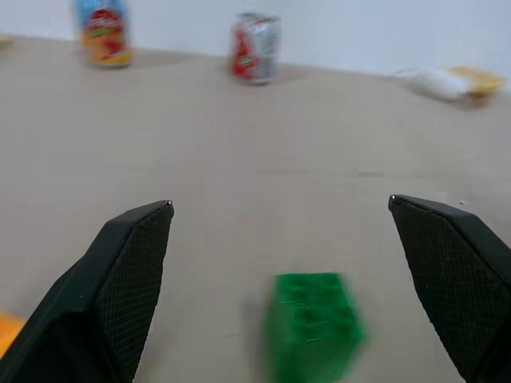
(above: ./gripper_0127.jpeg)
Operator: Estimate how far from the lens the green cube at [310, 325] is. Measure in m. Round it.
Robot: 0.13 metres
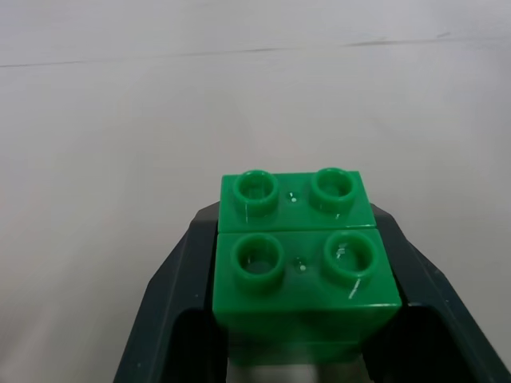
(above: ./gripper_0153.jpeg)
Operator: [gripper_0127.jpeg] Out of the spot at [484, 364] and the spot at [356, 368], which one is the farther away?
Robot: the spot at [356, 368]
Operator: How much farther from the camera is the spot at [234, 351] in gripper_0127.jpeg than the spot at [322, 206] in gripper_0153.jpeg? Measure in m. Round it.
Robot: 0.08 metres
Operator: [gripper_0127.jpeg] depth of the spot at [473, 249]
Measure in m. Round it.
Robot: 0.07 metres
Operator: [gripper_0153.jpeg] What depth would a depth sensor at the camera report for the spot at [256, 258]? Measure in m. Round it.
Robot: 0.06 metres
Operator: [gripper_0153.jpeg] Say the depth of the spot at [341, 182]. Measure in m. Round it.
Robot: 0.07 metres
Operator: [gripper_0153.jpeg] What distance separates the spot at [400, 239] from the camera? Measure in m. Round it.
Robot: 0.07 metres
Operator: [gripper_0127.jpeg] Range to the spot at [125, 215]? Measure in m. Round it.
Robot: 0.08 metres
